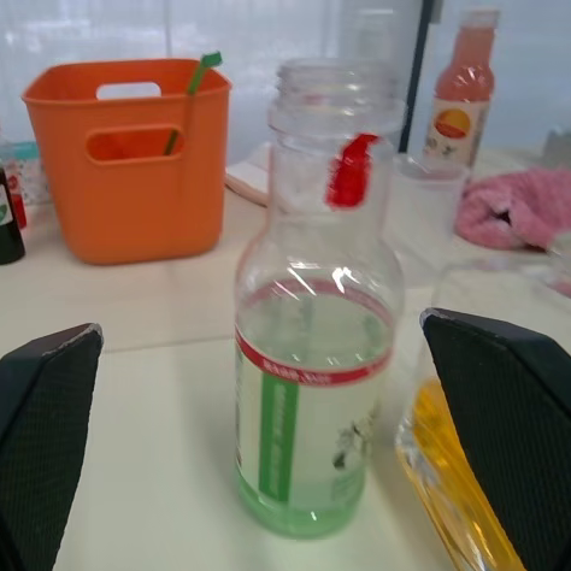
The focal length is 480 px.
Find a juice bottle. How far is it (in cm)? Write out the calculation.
Pixel: (466, 81)
Opposite edges: (439, 76), (493, 90)
Span in the image = sqrt((493 - 439)^2 + (90 - 76)^2) = 56 px
Real span: about 5.9 cm
Distance from the camera = focal length * real span / span in the image = 480 * 5.9 / 56 = 50.6 cm
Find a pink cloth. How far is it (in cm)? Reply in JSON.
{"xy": [517, 210], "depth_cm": 44.1}
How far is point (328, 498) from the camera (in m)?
0.197
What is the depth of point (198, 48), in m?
0.718
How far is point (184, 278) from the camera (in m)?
0.410
